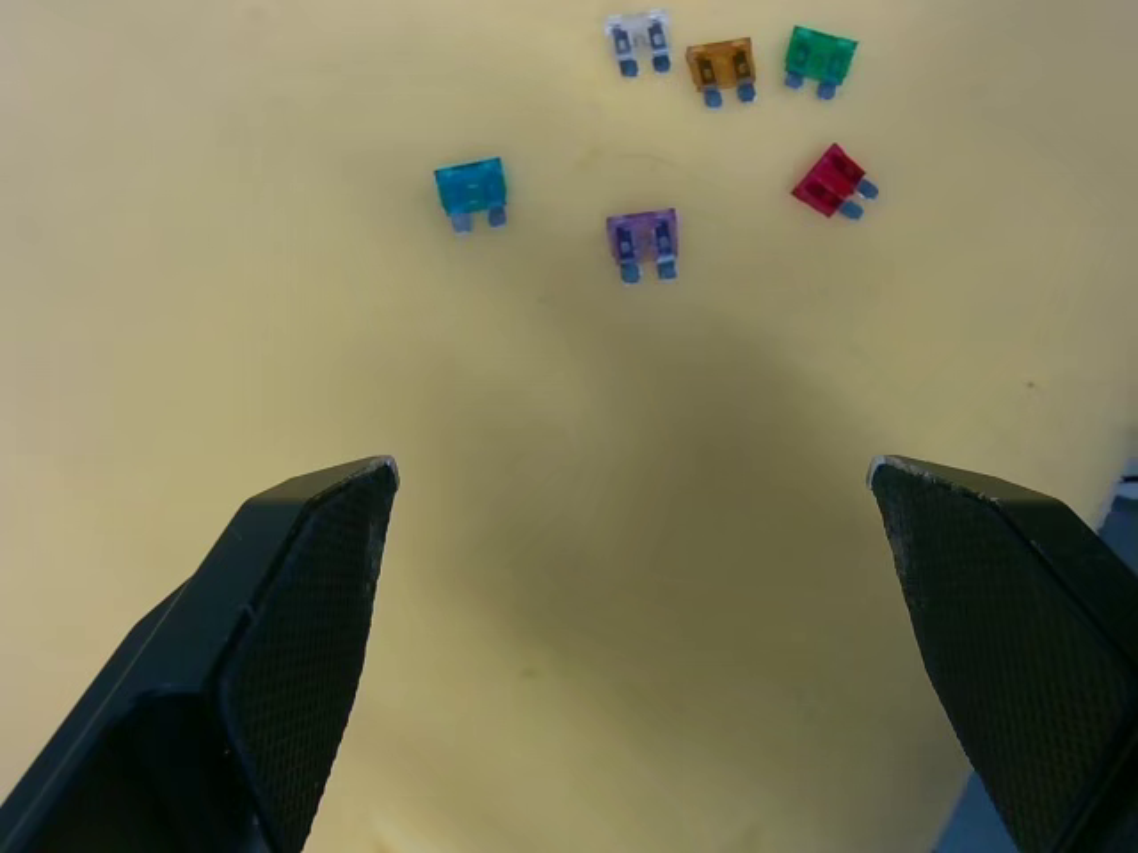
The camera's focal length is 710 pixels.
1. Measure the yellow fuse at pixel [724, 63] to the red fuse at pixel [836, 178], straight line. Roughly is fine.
0.05 m
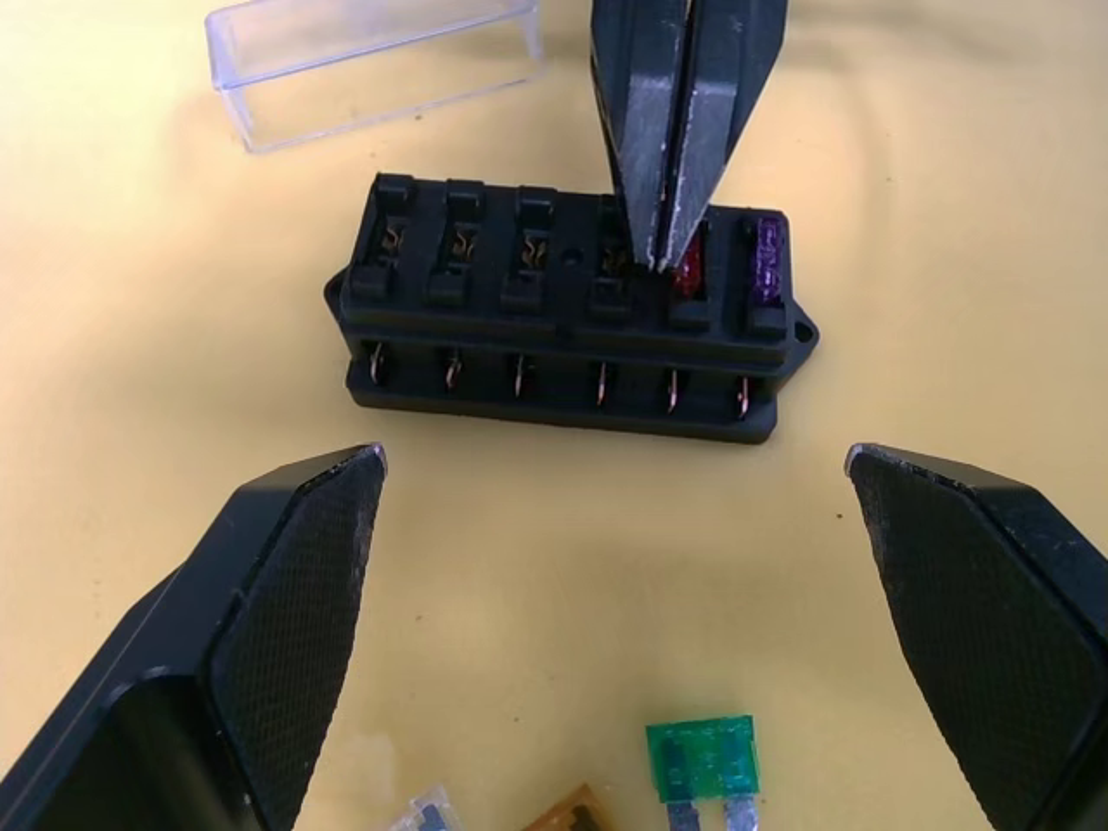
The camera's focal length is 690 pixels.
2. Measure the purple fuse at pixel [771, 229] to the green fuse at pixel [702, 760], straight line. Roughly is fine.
0.09 m
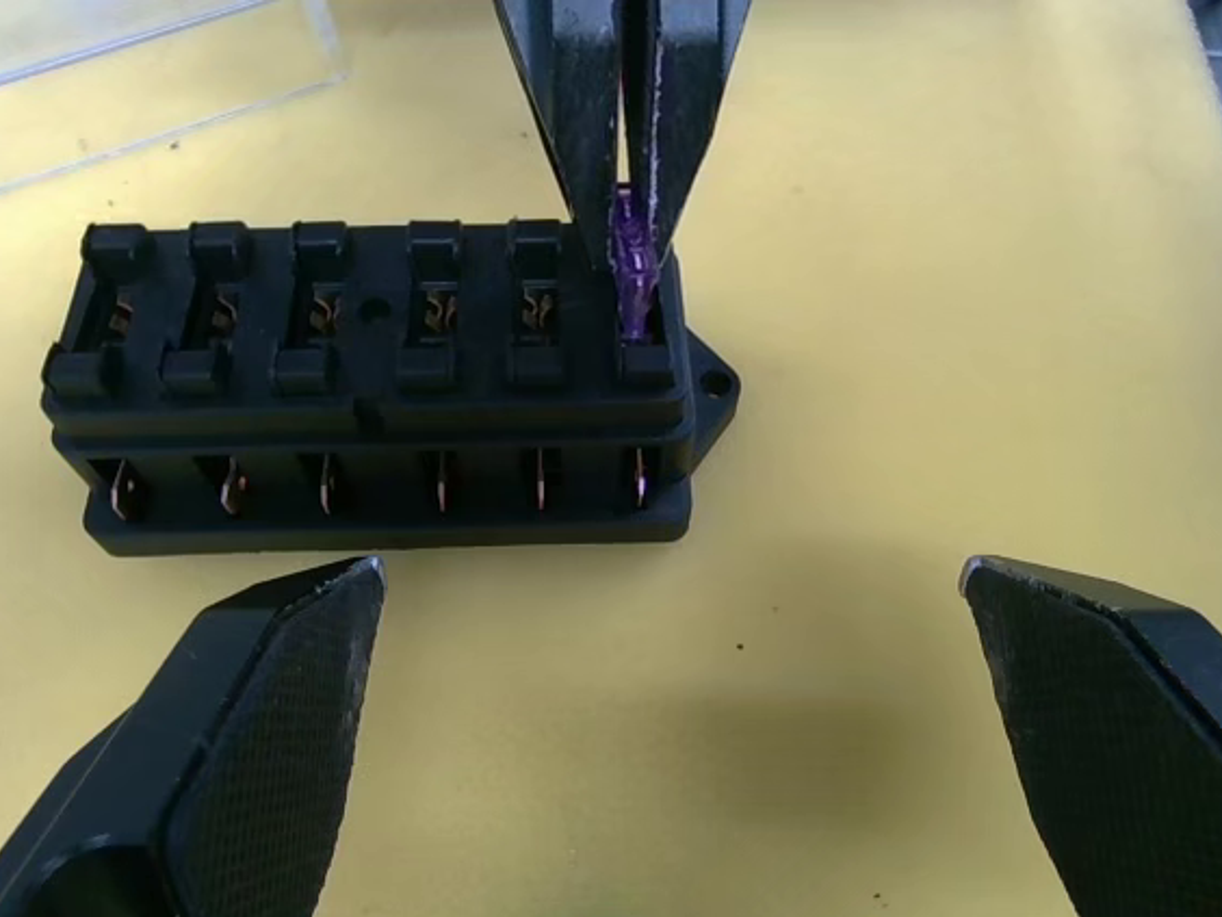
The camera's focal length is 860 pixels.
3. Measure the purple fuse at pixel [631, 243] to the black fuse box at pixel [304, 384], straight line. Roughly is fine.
0.05 m
